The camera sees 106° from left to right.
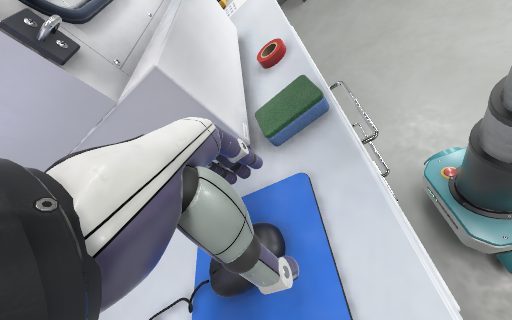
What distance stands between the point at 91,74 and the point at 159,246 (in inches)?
9.30

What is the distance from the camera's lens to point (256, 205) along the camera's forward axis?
0.261 meters

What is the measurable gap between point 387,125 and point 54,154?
135.0 cm

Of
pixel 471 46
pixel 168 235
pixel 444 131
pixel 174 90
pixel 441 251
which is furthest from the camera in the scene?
pixel 471 46

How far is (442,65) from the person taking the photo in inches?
43.00

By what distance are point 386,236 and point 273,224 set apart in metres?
0.113

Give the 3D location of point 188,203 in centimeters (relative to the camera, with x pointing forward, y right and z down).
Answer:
(7.9, -2.7, 1.7)

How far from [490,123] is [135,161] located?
593 millimetres

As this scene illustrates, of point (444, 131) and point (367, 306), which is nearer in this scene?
point (367, 306)

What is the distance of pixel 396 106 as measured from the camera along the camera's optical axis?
1.140 m

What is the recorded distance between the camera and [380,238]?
0.561 feet

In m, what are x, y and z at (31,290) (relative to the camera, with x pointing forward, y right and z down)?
(0.032, -0.037, 0.021)

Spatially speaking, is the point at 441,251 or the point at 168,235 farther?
the point at 441,251

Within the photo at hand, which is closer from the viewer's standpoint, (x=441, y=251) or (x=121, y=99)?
(x=121, y=99)

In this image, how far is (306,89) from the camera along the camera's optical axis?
266 millimetres

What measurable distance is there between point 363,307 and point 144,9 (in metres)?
0.515

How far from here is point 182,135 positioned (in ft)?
0.303

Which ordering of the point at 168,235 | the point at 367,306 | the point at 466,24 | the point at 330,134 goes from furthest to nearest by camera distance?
the point at 466,24
the point at 330,134
the point at 367,306
the point at 168,235

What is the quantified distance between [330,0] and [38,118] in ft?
8.798

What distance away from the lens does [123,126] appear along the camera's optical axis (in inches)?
9.69

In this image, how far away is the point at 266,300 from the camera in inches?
7.82

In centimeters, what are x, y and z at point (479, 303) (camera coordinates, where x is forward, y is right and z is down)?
(66.4, 75.9, 48.7)

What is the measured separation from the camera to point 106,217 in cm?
5.0
